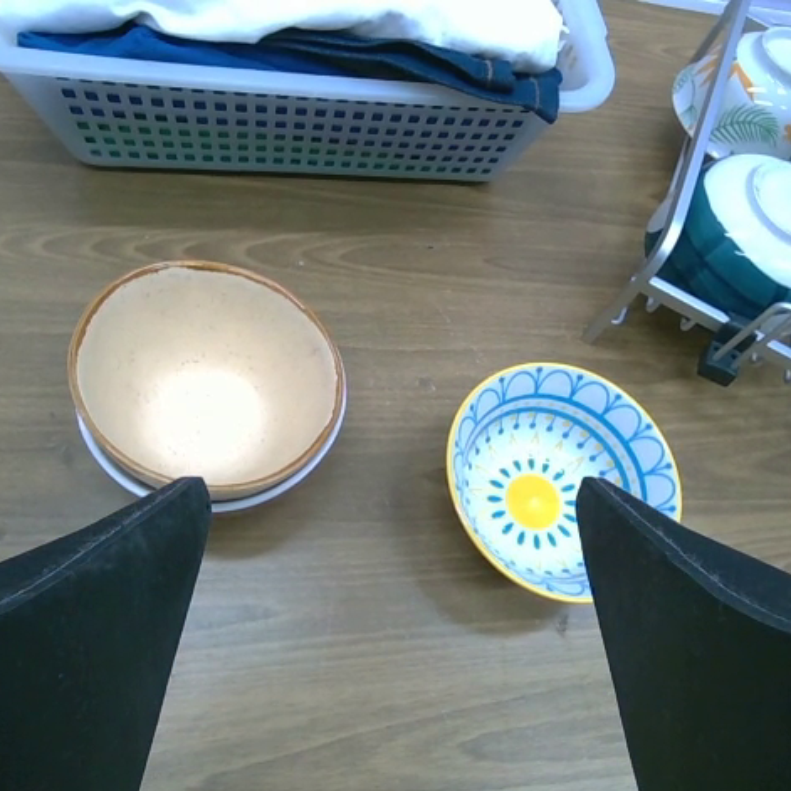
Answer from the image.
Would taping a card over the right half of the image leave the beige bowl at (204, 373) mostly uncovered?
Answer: yes
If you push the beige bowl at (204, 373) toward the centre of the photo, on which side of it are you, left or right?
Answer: left
